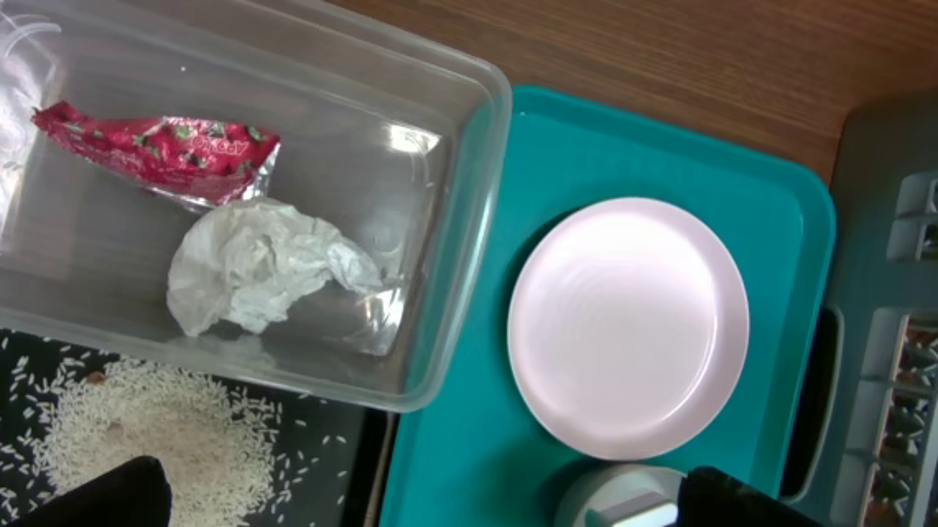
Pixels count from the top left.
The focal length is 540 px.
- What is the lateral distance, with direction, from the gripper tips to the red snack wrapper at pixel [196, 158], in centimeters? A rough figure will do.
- 14 centimeters to the left
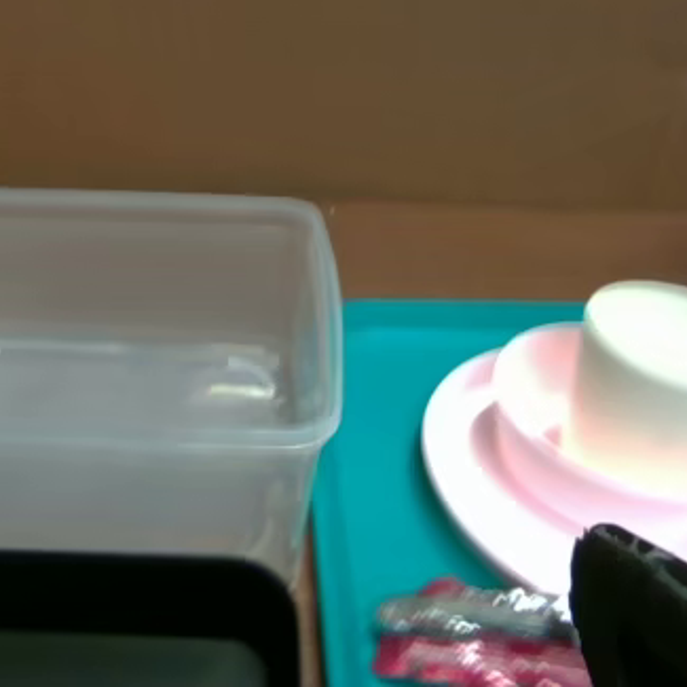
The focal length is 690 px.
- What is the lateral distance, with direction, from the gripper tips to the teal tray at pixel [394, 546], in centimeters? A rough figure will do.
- 7 centimeters to the right
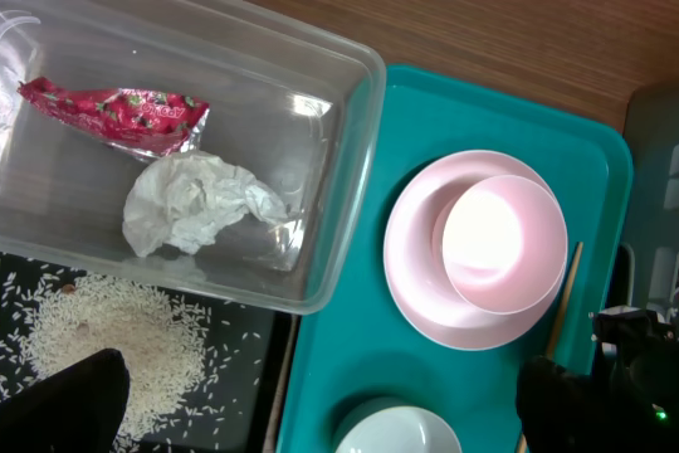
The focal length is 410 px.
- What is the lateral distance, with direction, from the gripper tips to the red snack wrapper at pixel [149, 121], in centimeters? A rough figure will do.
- 14 centimeters to the left
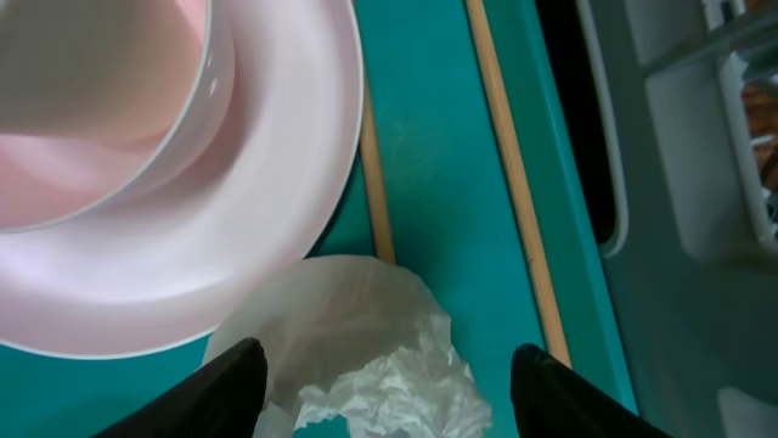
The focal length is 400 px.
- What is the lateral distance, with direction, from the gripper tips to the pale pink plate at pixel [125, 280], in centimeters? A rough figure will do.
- 10 centimeters to the left
